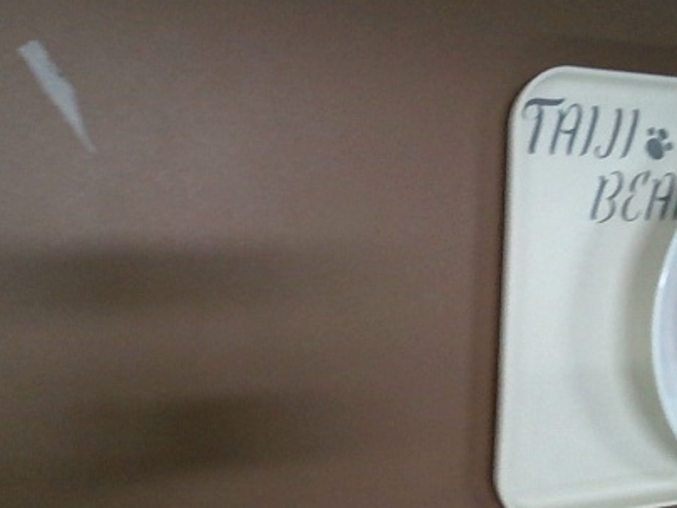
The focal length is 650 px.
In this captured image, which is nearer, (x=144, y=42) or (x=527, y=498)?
(x=144, y=42)

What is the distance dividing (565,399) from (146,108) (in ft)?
0.94

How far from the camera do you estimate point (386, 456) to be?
0.35 meters

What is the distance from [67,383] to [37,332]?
2.8 cm

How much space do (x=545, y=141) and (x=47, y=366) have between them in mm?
286

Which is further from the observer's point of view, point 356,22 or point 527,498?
point 527,498

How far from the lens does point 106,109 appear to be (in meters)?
0.30

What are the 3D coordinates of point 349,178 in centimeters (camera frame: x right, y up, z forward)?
(0.6, 3.9, 33.7)

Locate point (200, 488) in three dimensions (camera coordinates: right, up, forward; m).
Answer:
(-0.070, -0.119, 0.323)

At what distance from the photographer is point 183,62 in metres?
0.31

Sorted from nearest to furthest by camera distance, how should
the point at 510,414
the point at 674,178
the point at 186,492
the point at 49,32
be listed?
the point at 49,32
the point at 186,492
the point at 510,414
the point at 674,178

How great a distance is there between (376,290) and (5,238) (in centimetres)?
18.1

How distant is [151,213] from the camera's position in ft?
1.01

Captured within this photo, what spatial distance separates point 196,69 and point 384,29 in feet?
0.32

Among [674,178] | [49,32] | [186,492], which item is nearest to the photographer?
[49,32]

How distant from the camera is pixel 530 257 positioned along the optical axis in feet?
1.22

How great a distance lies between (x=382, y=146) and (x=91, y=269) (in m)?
0.16

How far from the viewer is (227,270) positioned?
1.052 feet

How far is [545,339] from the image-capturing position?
14.91 inches

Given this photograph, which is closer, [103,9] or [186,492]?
[103,9]

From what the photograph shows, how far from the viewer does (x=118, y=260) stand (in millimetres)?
305

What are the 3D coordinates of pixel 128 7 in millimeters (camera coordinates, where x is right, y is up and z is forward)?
(-96, 113, 299)

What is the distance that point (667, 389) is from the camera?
39.8cm
